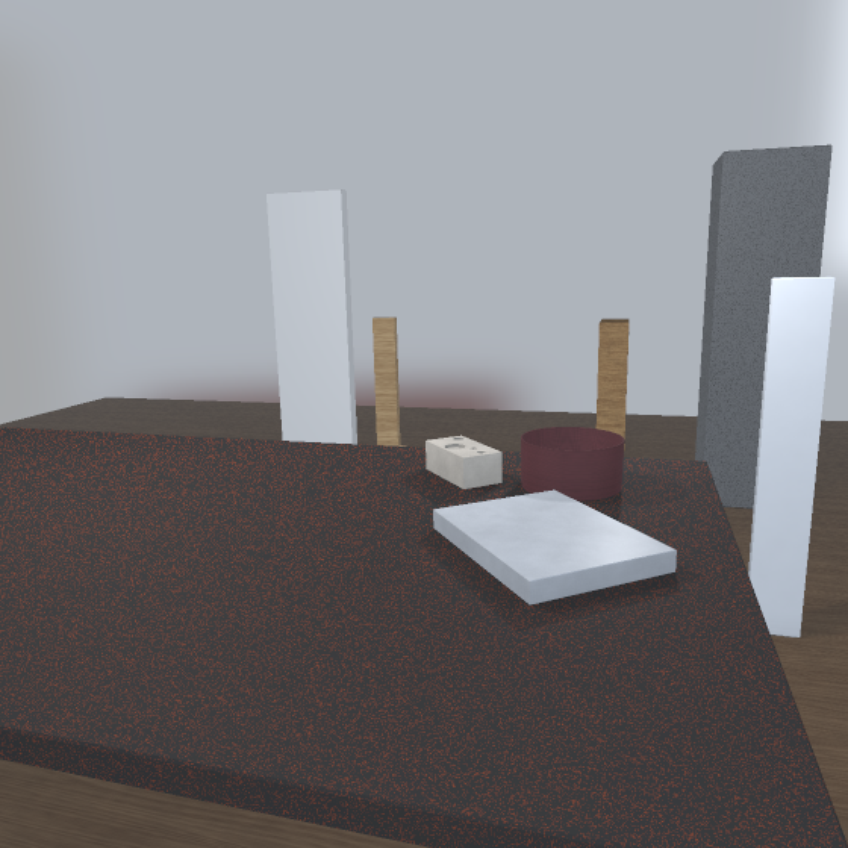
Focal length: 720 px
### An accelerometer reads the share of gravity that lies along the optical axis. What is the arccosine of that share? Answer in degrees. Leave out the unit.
78

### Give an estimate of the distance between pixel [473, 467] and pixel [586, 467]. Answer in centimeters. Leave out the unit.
17.5

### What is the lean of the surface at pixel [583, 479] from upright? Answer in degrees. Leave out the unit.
1

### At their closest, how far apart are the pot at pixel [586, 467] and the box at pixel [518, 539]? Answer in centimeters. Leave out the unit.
3.6

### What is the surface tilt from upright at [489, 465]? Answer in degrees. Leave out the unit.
0

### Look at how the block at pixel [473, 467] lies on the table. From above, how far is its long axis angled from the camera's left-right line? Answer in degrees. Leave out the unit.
64

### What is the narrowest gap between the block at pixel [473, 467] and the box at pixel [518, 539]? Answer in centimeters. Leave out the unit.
13.4

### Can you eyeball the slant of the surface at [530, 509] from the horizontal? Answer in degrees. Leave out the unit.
0

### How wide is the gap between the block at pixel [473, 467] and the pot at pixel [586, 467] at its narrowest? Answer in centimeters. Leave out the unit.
2.9

